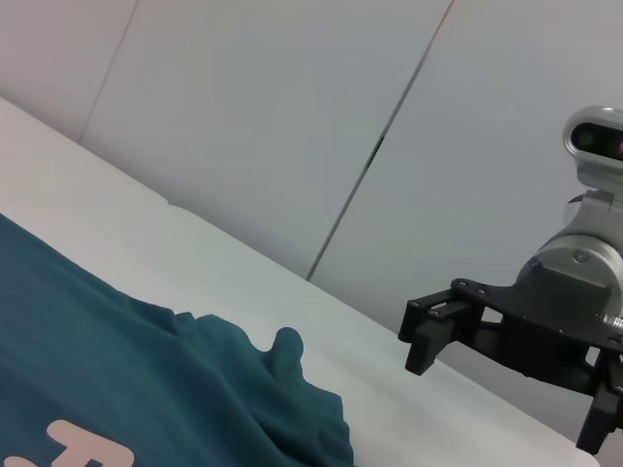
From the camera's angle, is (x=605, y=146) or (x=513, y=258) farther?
(x=513, y=258)

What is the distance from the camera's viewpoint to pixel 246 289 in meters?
0.71

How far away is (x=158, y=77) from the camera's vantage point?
942mm

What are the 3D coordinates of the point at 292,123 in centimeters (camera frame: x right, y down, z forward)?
(-2.4, -14.2, 89.1)

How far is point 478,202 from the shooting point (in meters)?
0.83

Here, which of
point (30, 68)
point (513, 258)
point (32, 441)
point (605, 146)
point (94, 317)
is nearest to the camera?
point (32, 441)

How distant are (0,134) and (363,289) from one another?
18.57 inches

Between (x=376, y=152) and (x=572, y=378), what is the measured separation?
1.725ft

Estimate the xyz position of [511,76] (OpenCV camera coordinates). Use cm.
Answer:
(22.9, -18.0, 81.1)

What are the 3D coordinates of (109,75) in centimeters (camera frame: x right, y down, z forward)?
(-27.9, -21.9, 96.3)

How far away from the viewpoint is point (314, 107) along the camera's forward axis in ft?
2.89

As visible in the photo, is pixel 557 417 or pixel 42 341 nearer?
pixel 42 341

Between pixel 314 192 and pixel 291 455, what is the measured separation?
0.51 m

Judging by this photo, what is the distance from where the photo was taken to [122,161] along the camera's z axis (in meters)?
0.97

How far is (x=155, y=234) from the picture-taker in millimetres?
735

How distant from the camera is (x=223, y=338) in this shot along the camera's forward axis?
525 millimetres

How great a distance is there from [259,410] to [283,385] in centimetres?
5.0

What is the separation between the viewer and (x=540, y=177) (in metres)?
0.81

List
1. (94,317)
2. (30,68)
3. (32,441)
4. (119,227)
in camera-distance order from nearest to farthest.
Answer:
(32,441), (94,317), (119,227), (30,68)

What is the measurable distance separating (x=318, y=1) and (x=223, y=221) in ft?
1.00

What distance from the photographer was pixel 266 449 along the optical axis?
40.0 cm

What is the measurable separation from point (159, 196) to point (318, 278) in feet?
0.78

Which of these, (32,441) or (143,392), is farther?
(143,392)
